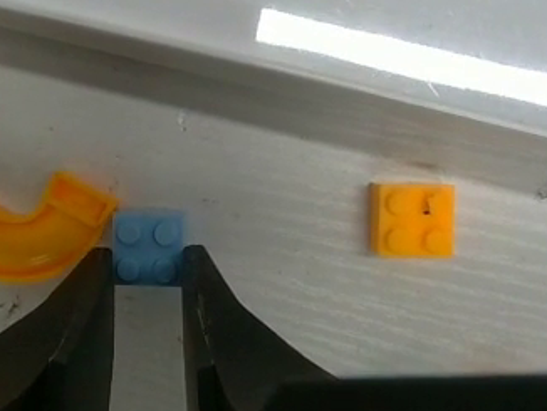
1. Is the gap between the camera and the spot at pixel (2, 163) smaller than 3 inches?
no
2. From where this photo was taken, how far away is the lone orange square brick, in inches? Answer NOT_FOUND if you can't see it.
5.9 inches
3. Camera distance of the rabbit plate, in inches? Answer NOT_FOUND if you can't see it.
NOT_FOUND
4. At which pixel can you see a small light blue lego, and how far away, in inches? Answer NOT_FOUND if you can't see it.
(148, 240), 5.8 inches
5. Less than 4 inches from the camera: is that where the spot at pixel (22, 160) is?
no
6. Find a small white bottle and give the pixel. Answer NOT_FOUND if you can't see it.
NOT_FOUND
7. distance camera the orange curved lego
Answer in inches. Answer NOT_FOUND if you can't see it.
5.8 inches
